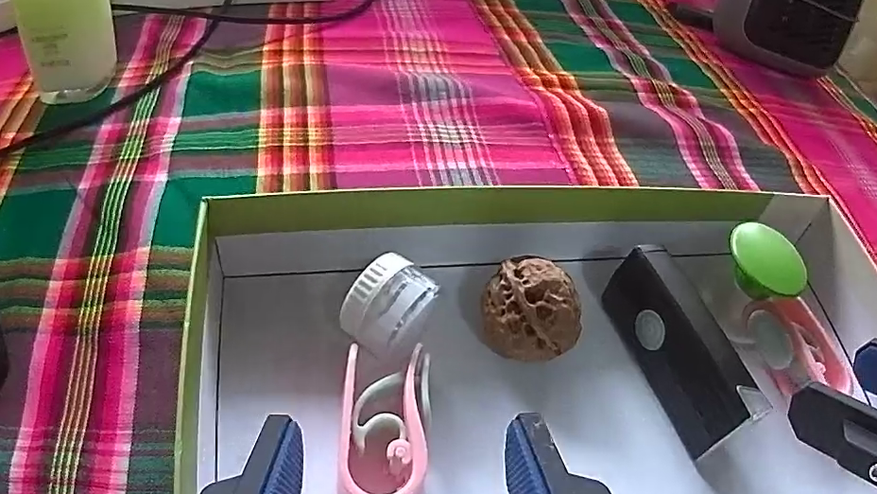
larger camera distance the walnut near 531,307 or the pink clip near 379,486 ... walnut
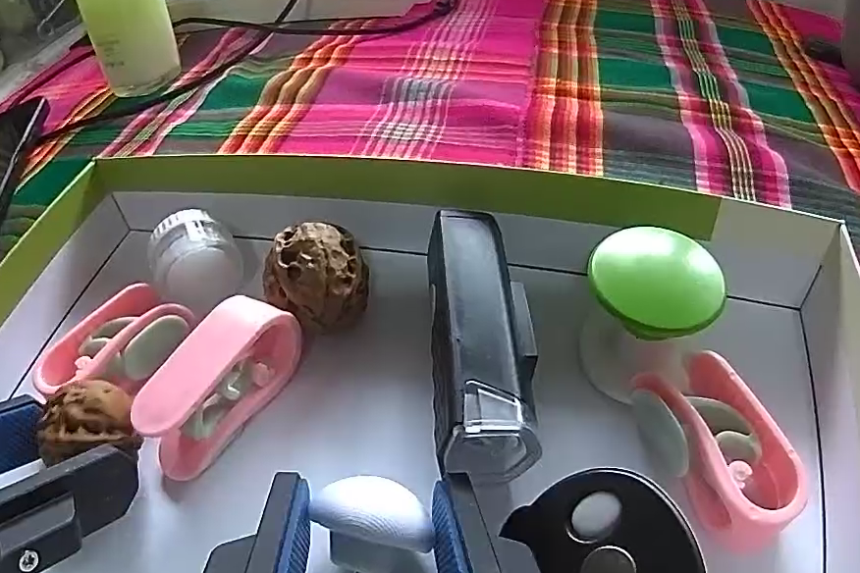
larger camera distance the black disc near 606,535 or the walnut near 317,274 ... walnut
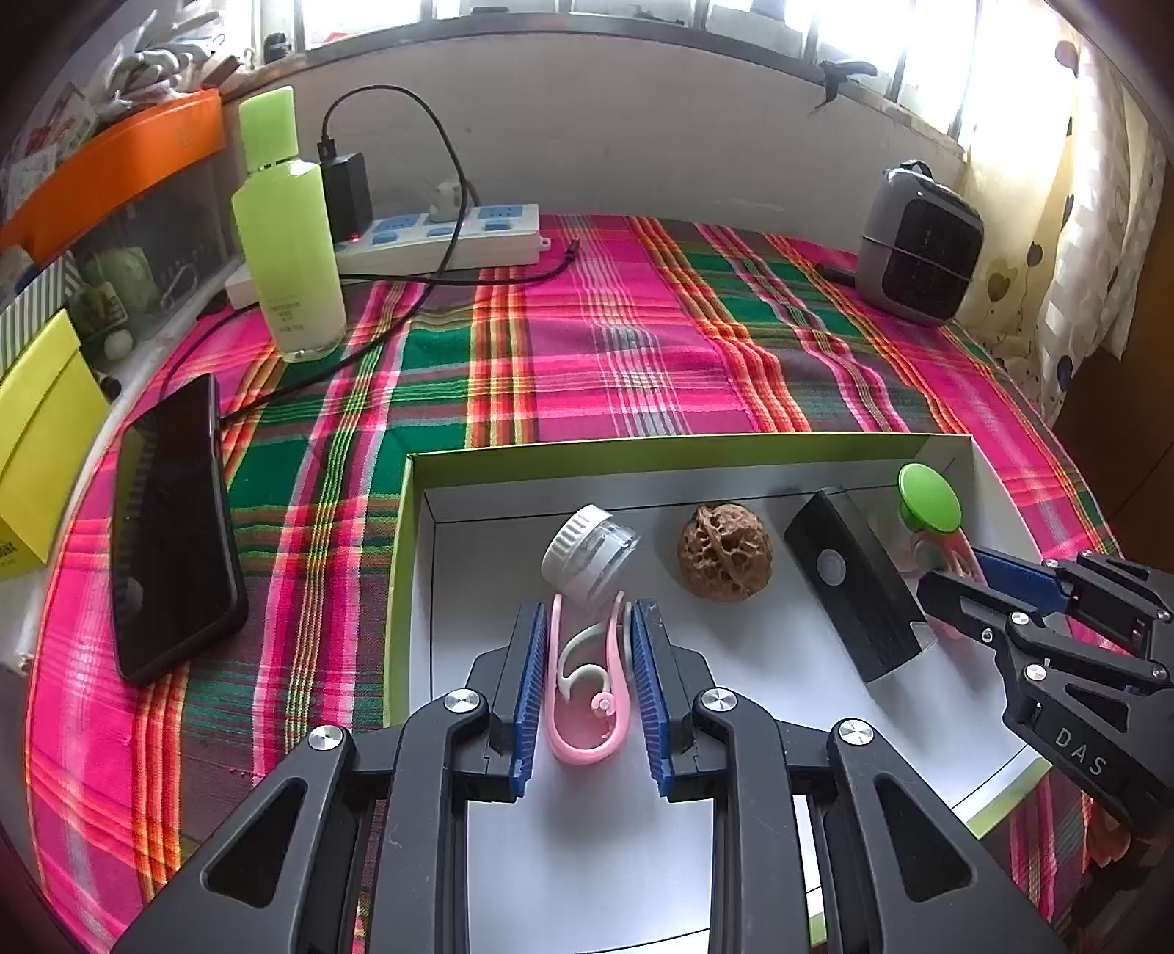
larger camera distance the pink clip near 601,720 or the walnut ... walnut
